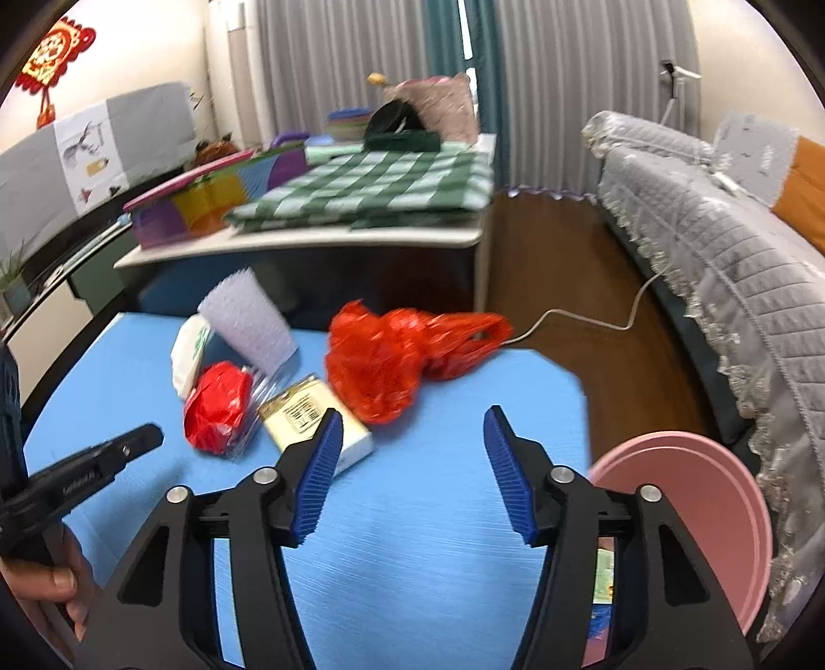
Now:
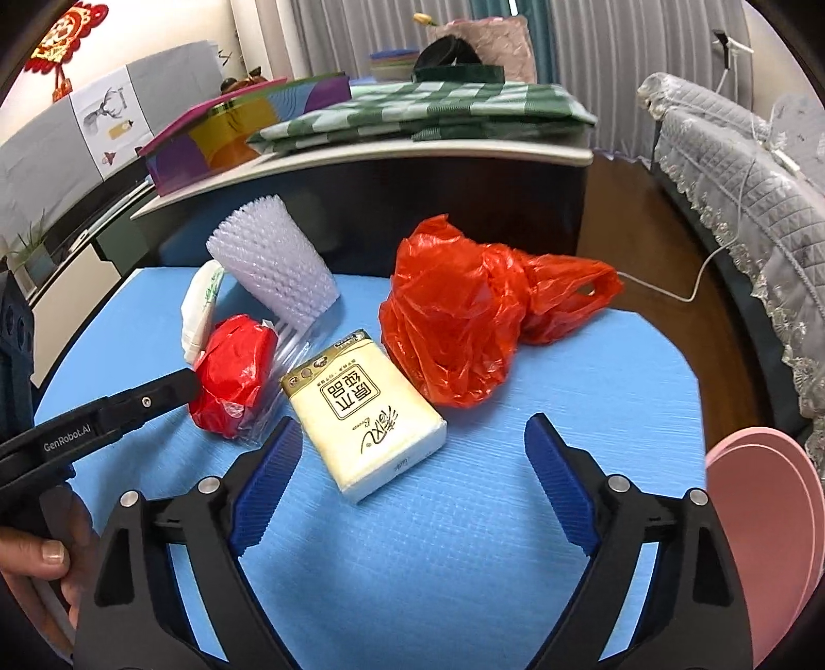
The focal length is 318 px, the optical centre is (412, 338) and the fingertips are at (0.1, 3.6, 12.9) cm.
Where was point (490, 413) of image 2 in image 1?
[403, 427]
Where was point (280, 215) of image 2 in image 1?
[252, 284]
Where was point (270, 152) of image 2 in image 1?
[241, 227]
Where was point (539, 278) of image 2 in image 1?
[435, 332]
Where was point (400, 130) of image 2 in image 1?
[339, 220]
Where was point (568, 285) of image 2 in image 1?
[460, 335]
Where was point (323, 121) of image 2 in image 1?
[283, 209]
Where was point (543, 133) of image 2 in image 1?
[446, 219]
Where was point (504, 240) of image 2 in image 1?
[416, 302]
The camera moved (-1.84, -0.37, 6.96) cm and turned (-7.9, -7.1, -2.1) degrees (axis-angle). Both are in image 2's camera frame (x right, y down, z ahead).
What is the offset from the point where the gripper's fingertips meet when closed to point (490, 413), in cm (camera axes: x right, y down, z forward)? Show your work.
In image 1: (403, 427)
Lens distortion: too large to triangulate
Depth ≈ 15.3 cm
Right of the camera ≈ 3.9 cm
Down from the camera ≈ 3.7 cm
From the fingertips = (right, down, depth) - fingertips = (3.9, 3.7, 15.3) - (0.1, 3.6, 12.9) = (3.8, 0.1, 2.4) cm
Between the fingers? no
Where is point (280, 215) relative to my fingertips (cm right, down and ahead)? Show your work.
In image 1: (252, 284)
Lens distortion: too large to triangulate
Depth ≈ 18.6 cm
Right of the camera ≈ -8.7 cm
Down from the camera ≈ -8.2 cm
From the fingertips = (right, down, depth) - fingertips = (-8.7, -8.2, 18.6) - (0.1, 3.6, 12.9) = (-8.8, -11.8, 5.7) cm
Between the fingers? no
